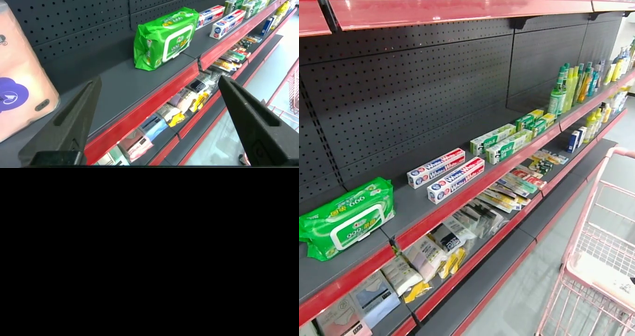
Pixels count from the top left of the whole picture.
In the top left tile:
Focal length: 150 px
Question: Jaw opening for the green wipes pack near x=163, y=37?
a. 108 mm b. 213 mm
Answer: a. 108 mm

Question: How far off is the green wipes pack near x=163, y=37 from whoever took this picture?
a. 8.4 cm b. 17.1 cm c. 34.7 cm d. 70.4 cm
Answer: c. 34.7 cm

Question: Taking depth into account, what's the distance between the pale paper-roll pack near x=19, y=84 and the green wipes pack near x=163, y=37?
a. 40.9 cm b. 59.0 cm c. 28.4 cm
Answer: c. 28.4 cm

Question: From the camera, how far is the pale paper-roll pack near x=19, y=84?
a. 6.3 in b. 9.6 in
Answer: b. 9.6 in

